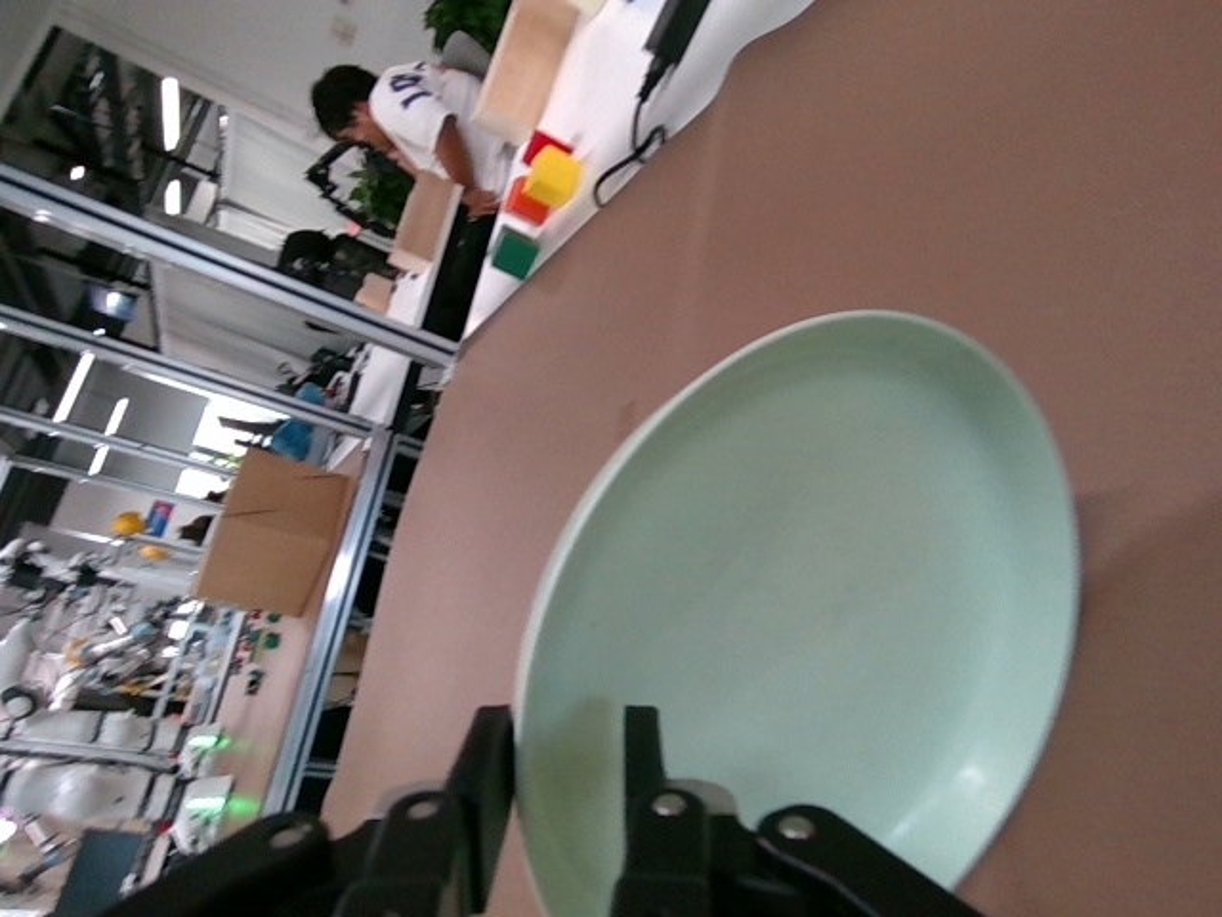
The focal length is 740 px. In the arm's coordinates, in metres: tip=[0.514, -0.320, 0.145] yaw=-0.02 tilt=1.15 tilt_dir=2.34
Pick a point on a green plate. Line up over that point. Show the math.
Green plate: pixel (816, 564)
Going straight down, the gripper lands at: (735, 769)
Offset right in the image: about 0.032 m
Offset up in the image: about 0.045 m
Image right, in the arm's axes = (cos(yaw), sin(yaw)) = (cos(-0.02), sin(-0.02)) = (1.000, -0.020)
Image up, in the arm's axes = (-sin(yaw), cos(yaw)) = (0.020, 1.000)
Move = offset right * image right + offset up * image up = 0.032 * (1.000, -0.020) + 0.045 * (0.020, 1.000) = (0.033, 0.044) m
Goal = tip + move = (0.514, -0.320) + (0.033, 0.044) = (0.547, -0.276) m
Distance to move = sqrt(0.033^2 + 0.044^2) = 0.055 m
Lined up already (within 0.02 m)? 0.055 >= 0.02, so no
